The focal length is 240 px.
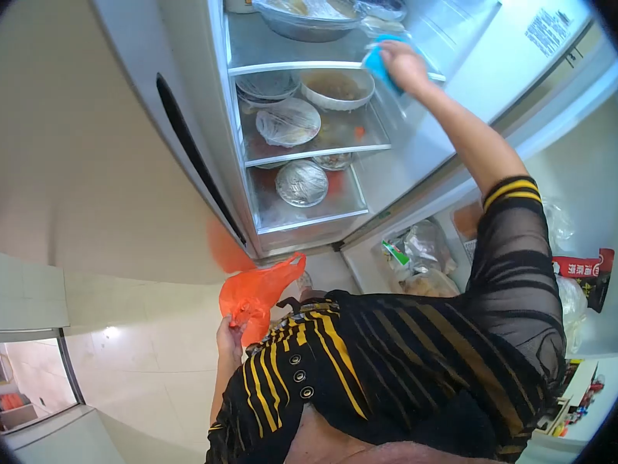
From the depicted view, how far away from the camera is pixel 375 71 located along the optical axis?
33.6 cm

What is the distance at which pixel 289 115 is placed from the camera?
0.59 meters

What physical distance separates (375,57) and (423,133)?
0.27 meters

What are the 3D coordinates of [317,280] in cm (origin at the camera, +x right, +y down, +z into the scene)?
(5.0, 29.0, 140.5)

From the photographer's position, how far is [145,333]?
111.6 centimetres

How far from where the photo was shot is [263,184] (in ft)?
2.85

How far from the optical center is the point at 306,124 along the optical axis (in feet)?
1.95

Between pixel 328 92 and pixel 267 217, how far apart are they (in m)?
0.50

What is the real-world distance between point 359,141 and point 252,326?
0.69 metres

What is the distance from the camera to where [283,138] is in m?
0.56

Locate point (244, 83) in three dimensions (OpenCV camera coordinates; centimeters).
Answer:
(-16.4, -38.8, 51.2)

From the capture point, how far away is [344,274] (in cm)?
138.8

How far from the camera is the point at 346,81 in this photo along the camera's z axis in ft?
2.01

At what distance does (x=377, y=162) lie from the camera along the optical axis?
2.536 feet

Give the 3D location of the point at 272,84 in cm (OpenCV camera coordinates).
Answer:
(-9.3, -39.0, 53.6)
